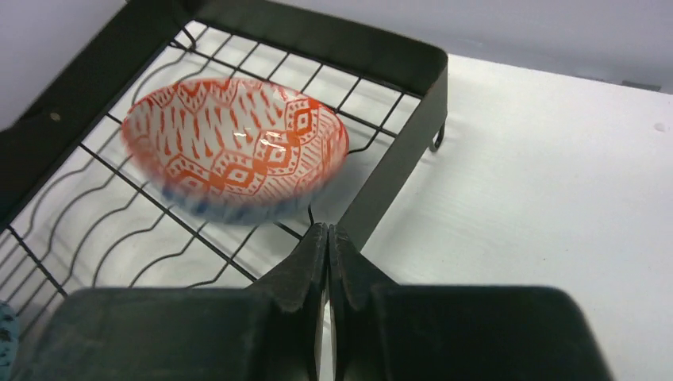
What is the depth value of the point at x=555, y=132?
About 0.222 metres
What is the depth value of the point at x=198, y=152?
About 0.191 metres
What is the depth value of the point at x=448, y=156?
About 0.236 metres
